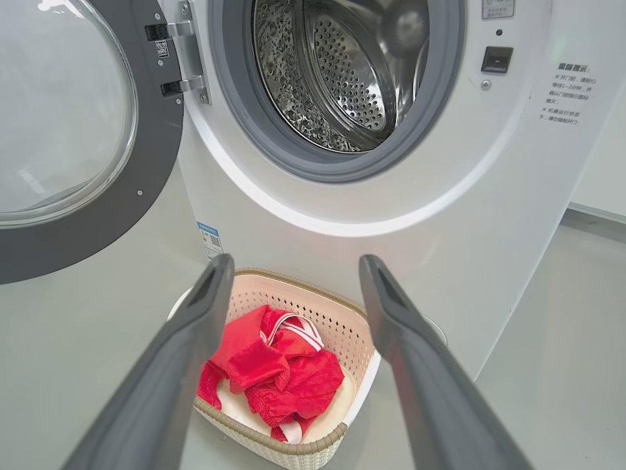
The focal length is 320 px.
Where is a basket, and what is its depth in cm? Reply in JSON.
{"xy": [261, 288], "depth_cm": 54.1}
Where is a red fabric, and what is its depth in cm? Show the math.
Location: (287, 376)
Edge pixels: (252, 411), (302, 321)
Apparent span = √((302 - 252)² + (411 - 321)²) = 103 px
Actual span ≈ 15.3 cm
Distance = focal length · actual span / apparent span = 320 · 15.3 / 103 = 47.5 cm
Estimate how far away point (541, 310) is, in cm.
60.1
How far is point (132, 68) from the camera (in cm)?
39.1
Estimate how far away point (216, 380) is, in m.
0.479
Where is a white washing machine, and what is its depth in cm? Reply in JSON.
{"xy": [377, 126], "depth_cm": 72.5}
